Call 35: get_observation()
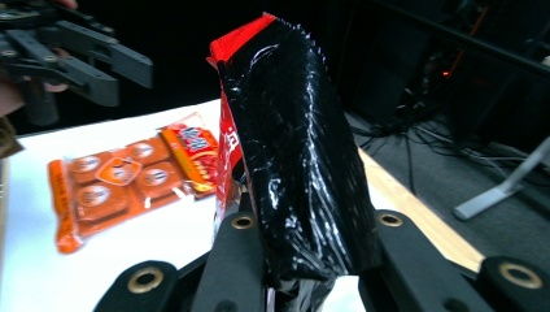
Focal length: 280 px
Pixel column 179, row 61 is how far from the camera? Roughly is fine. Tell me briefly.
Approximately 1.1 m.
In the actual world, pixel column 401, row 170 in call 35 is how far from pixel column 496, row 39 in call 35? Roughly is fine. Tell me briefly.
Around 0.8 m, point to point.
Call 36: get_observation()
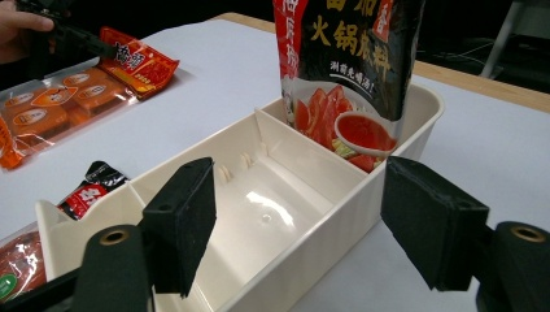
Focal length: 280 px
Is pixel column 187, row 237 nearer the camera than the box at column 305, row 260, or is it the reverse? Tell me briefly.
Going with pixel column 187, row 237.
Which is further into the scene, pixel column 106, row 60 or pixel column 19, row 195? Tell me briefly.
Pixel column 106, row 60, I'd say.
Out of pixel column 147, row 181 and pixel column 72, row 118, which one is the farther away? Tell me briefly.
That's pixel column 72, row 118.
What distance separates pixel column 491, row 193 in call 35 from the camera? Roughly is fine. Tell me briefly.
Roughly 1.5 m from the viewpoint.
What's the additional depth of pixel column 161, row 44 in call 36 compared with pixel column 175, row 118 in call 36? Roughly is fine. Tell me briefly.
Pixel column 161, row 44 in call 36 sits 0.2 m further back.
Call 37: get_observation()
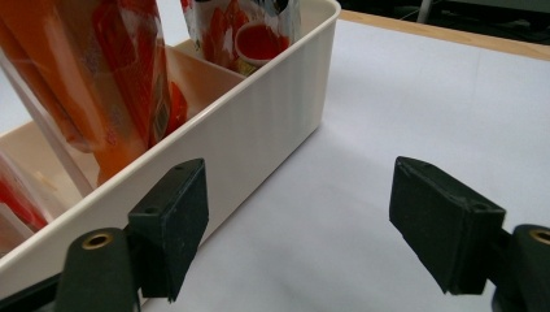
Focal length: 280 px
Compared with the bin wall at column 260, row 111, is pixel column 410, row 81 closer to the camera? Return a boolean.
false
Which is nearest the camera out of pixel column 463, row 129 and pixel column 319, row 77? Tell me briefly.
Pixel column 319, row 77 is closer.
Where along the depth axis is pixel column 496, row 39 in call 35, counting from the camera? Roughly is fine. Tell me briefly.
Maybe 1.5 m.
